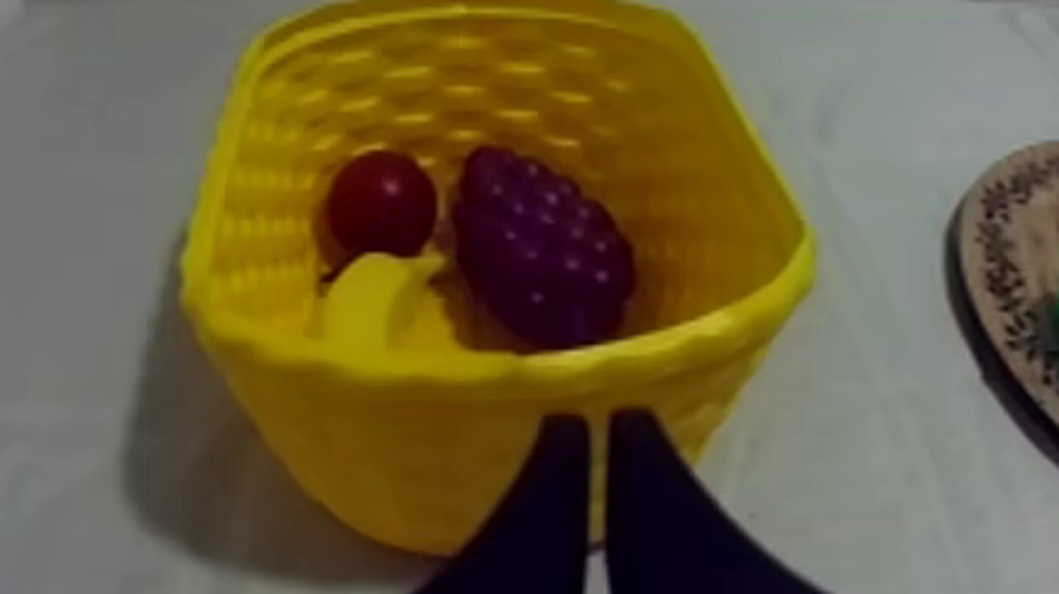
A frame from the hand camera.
[request] Using top-left origin pixel coordinates, which of the banana or the small red fruit @ (382, 204) has the minimum vertical coordinate?
[reply] The small red fruit.
[request] If rows were numbered upward starting from the bottom edge, which of the banana or the small red fruit @ (382, 204) would be in a higher-numbered row?
[reply] The small red fruit.
